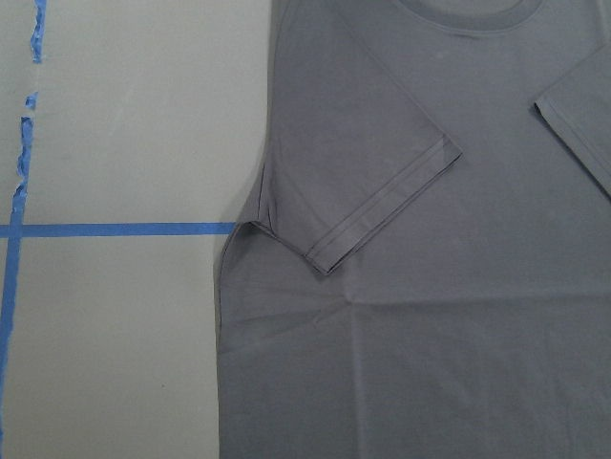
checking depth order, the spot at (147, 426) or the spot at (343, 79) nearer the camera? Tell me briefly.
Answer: Should be the spot at (147, 426).
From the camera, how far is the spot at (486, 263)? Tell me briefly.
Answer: I'd say 0.379 metres.
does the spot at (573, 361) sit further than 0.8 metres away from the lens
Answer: no
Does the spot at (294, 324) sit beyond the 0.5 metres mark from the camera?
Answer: no
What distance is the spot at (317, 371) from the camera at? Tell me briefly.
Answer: Approximately 0.344 metres.
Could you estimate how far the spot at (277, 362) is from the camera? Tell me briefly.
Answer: 0.341 metres or so.
